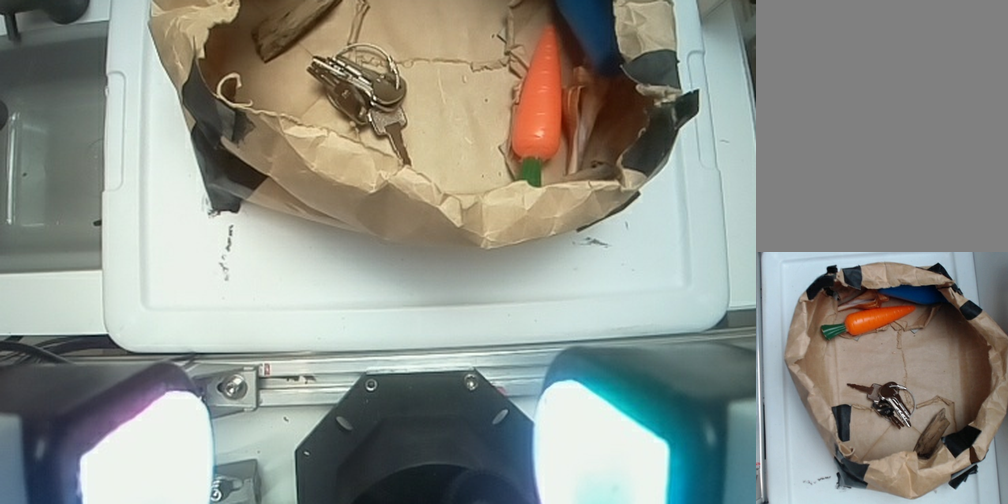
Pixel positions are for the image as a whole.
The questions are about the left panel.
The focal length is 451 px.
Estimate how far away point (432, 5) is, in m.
0.303
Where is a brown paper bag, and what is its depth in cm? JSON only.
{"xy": [355, 179], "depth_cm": 18.7}
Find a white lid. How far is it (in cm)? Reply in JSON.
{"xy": [424, 293], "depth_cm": 28.7}
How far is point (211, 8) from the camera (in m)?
0.203
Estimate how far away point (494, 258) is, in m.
0.287
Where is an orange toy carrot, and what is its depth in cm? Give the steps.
Position in the image: (540, 103)
Opposite edges: (518, 103), (562, 106)
Span in the image = √((562 - 518)² + (106 - 103)²) = 44 px
Physical span ≈ 2.6 cm
Depth = focal length × physical span / span in the image = 451 × 2.6 / 44 = 26.7 cm
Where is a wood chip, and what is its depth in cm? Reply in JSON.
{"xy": [297, 24], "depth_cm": 30.0}
